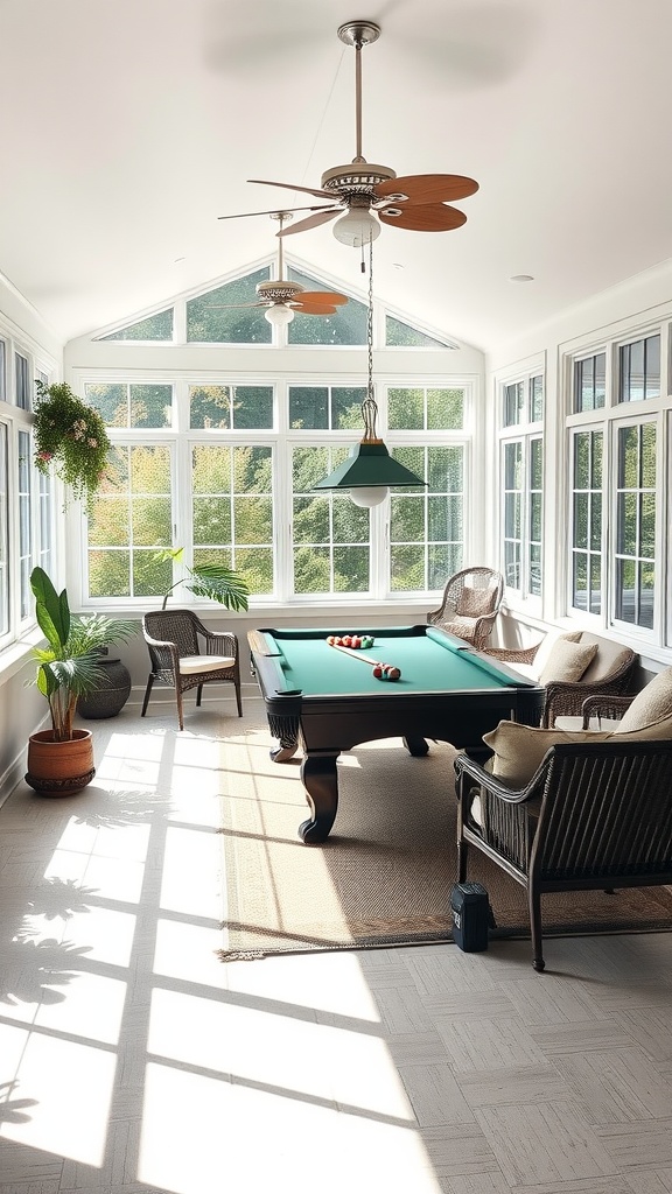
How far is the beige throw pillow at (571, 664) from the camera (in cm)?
607.4
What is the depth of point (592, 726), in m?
5.54
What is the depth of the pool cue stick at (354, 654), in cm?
563.7
